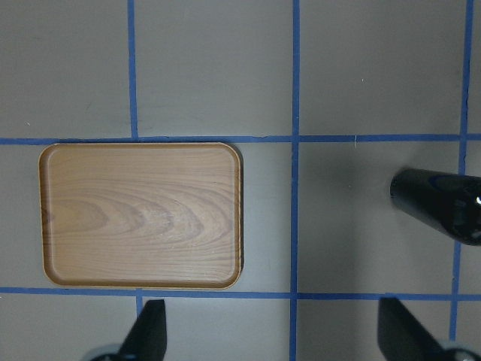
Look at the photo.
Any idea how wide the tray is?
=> Approximately 31.1cm.
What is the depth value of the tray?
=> It's 53.6cm away.
